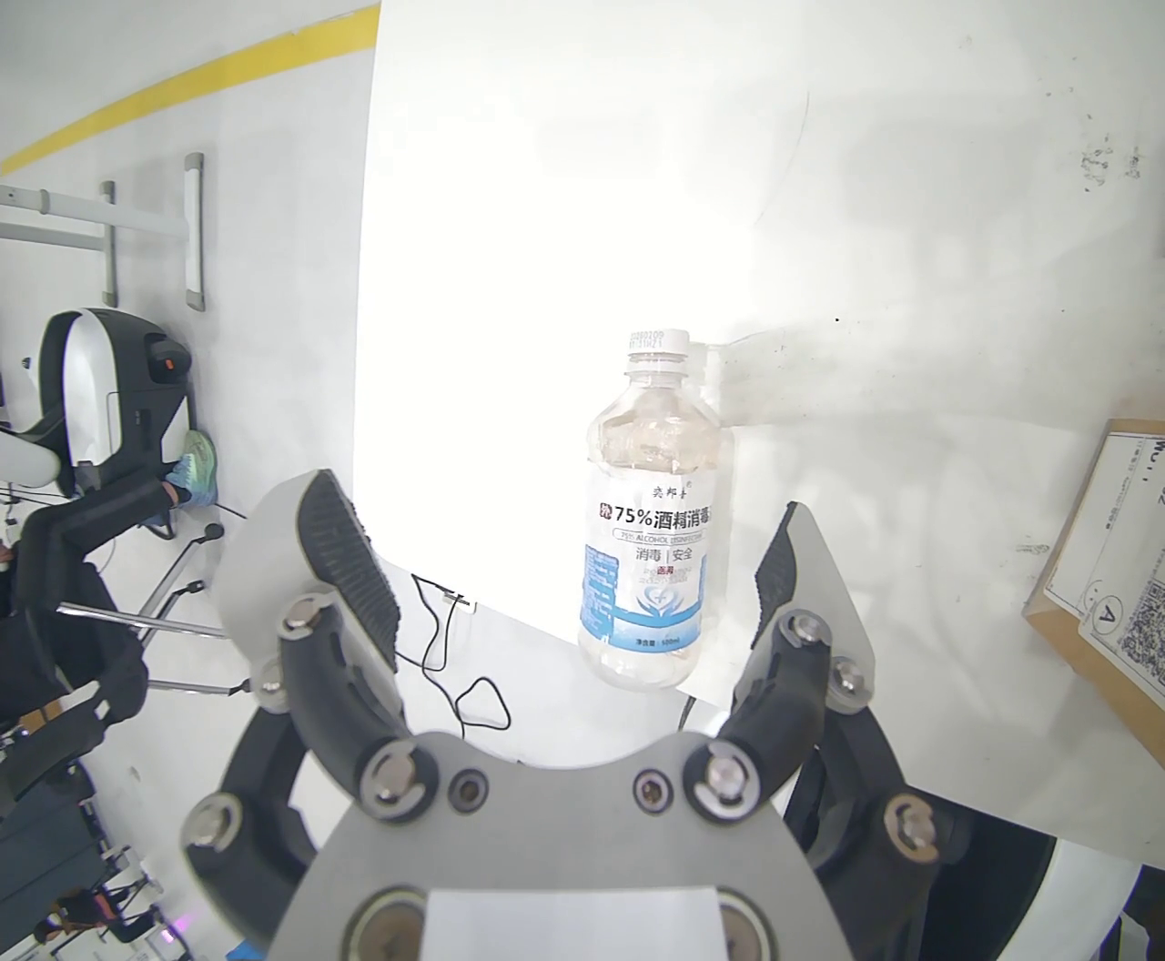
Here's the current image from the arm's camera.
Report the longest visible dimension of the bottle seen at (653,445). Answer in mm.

About 174mm.

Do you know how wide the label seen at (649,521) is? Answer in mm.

About 59mm.

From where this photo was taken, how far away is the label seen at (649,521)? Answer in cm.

About 20.2cm.

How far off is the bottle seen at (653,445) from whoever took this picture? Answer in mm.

About 197mm.

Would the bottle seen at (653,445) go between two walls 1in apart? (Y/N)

N.

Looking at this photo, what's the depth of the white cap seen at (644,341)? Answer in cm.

About 19.8cm.

